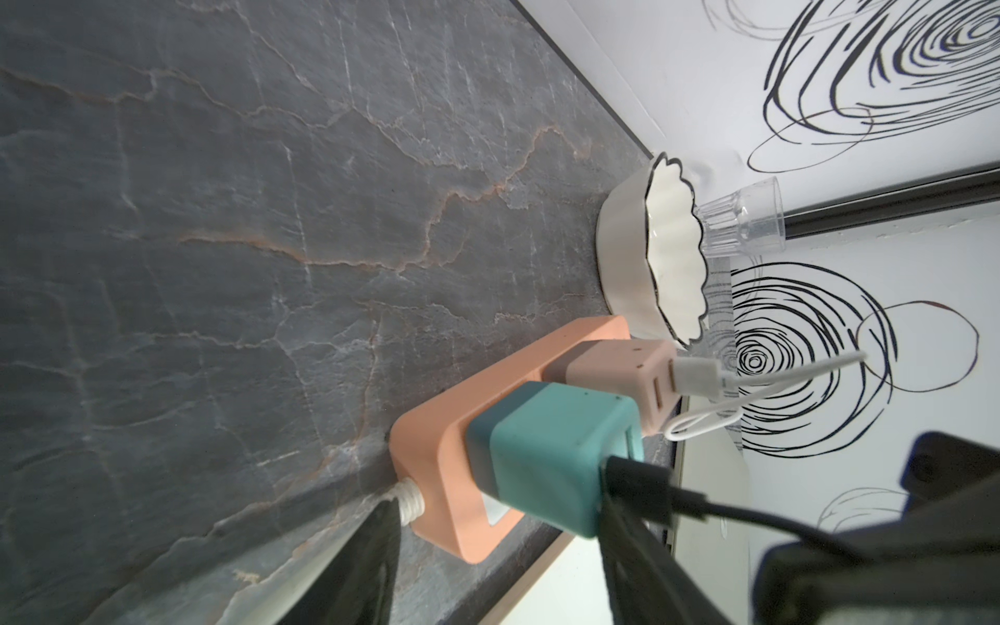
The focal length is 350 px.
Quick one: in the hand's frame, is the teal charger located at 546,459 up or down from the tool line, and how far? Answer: 1.1 cm up
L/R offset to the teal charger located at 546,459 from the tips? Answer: 1.4 cm right
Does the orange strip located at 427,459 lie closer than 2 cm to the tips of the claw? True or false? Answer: false
